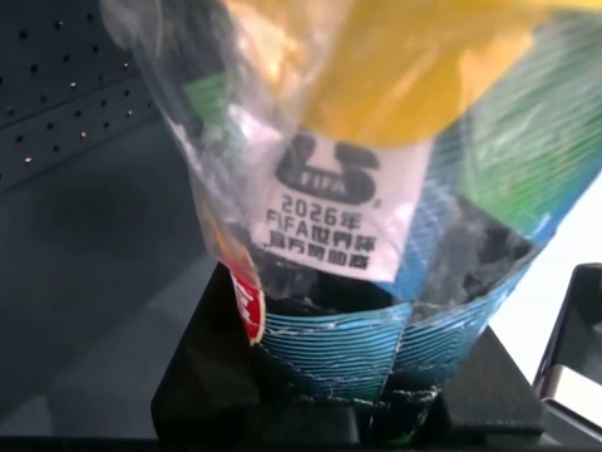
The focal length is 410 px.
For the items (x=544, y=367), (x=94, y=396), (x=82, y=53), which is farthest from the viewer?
(x=544, y=367)

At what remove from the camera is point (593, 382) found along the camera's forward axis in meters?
0.449

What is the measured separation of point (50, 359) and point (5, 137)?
0.551 feet

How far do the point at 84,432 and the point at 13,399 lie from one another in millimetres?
48

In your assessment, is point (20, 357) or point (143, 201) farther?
point (143, 201)

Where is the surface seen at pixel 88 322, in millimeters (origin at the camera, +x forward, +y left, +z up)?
(277, 146, -66)

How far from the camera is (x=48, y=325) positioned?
10.56 inches

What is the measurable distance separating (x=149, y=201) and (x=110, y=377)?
15.3 centimetres

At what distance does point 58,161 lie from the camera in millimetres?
350

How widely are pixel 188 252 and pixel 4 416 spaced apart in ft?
0.516

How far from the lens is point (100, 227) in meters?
0.326

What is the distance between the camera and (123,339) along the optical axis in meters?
0.276

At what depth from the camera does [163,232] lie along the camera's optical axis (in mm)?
338

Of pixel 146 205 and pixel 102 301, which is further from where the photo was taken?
pixel 146 205

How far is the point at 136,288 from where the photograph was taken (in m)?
0.302

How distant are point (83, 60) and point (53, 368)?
0.228m

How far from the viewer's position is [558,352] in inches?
18.89

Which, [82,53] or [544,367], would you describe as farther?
[544,367]

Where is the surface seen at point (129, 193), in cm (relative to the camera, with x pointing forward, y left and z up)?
(35.4, 14.9, 2.8)

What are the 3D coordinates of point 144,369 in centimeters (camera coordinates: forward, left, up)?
(26.7, 10.3, -9.5)

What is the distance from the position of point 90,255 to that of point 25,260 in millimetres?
43

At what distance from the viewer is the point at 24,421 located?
0.232 metres

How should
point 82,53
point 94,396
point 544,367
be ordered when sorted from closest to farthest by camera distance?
point 94,396 < point 82,53 < point 544,367
